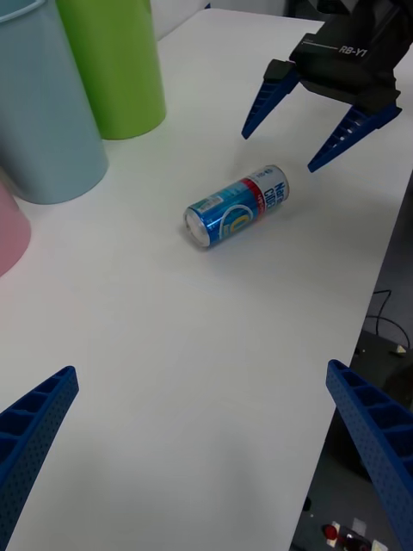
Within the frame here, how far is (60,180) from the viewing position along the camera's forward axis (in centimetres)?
45.9

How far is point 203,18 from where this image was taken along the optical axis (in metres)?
0.834

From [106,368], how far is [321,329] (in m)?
0.226

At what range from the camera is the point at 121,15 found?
1.402ft

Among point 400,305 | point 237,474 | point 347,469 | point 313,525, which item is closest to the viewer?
point 237,474

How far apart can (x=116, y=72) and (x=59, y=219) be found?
22.2 cm

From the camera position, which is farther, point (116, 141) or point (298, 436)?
point (116, 141)

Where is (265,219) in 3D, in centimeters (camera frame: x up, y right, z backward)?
(7.7, 7.9, -44.7)

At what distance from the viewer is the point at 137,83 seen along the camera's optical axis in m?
0.499

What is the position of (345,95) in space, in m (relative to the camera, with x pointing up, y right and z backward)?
(0.198, 0.153, -0.366)

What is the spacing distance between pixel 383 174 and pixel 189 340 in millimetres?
363

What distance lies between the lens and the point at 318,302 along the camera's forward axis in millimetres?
371

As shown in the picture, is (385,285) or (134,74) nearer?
(134,74)

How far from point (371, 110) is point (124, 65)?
1.108 ft

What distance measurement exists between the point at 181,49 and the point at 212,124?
310 millimetres

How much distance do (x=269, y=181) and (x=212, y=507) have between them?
34.5 cm

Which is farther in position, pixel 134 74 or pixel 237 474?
pixel 134 74

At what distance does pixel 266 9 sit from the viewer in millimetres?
1086

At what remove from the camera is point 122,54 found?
45.9 cm

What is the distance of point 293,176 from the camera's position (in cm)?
48.8

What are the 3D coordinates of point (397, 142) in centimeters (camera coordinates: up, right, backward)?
(20.7, 29.6, -51.4)

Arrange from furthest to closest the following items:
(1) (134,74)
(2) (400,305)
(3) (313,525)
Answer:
(2) (400,305) → (3) (313,525) → (1) (134,74)

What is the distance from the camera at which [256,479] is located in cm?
28.2
